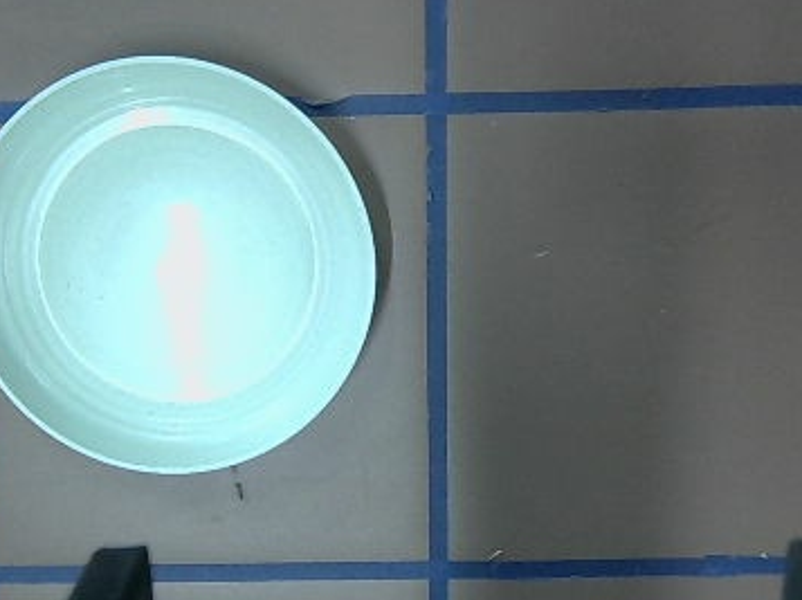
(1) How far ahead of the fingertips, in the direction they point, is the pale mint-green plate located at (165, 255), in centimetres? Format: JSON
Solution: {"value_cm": 35.3}
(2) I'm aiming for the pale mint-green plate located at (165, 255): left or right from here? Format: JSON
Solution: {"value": "left"}
